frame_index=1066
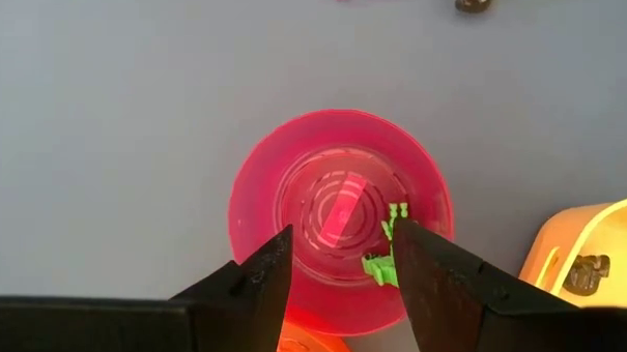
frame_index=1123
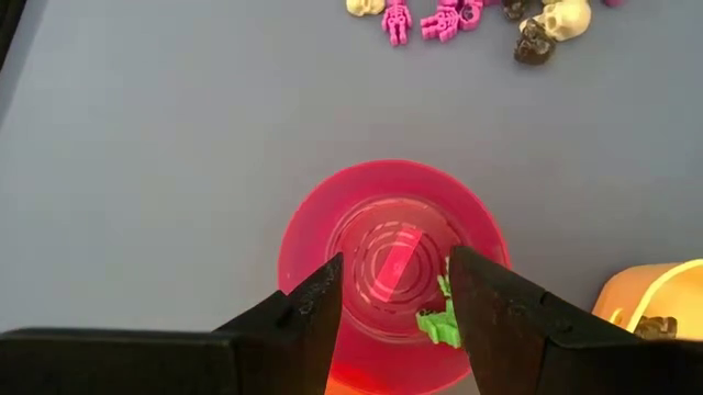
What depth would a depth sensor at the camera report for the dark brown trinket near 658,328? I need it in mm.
176 millimeters
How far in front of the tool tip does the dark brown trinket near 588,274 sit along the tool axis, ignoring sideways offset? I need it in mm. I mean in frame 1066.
51 millimeters
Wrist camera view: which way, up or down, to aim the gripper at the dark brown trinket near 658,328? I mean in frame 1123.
Down
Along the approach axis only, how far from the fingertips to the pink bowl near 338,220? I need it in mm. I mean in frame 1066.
97 millimeters
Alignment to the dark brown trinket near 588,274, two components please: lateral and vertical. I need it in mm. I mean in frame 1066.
Right: 140 millimeters / down: 53 millimeters
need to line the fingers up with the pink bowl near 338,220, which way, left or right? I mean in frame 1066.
Right
